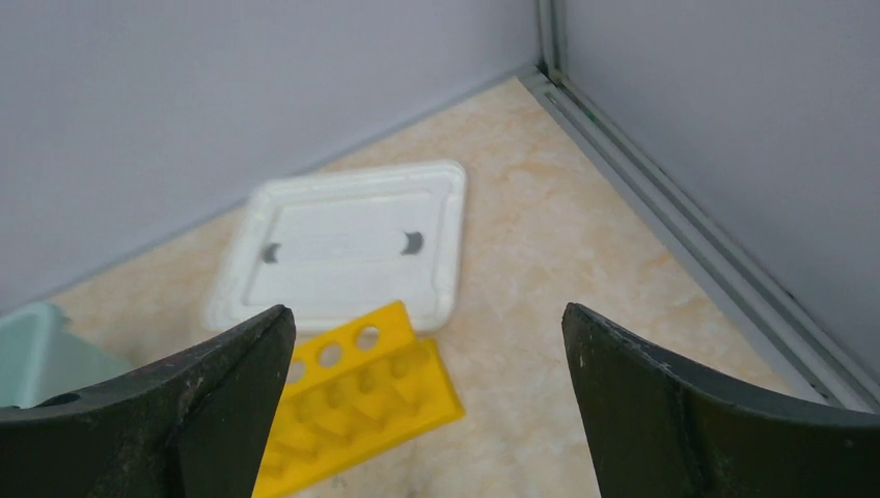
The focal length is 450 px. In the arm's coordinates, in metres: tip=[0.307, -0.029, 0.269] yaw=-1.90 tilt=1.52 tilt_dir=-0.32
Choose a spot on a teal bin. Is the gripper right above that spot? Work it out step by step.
Teal bin: at (53, 363)
Going straight down, the gripper lands at: (525, 472)
Error right in the picture ≈ -0.349 m
Error up in the picture ≈ 0.072 m
Picture right, in the arm's axes = (cos(yaw), sin(yaw)) = (cos(-1.90), sin(-1.90)) = (-0.323, -0.946)
Picture up, in the arm's axes = (-sin(yaw), cos(yaw)) = (0.946, -0.323)
Move = error right × picture right + error up × picture up = -0.349 × (-0.323, -0.946) + 0.072 × (0.946, -0.323) = (0.181, 0.307) m
Goal = tip + move = (0.307, -0.029) + (0.181, 0.307) = (0.488, 0.278) m
Length of the move = √(0.181² + 0.307²) = 0.356 m
Lined up (within 0.02 m)? 0.356 ≥ 0.02, so no
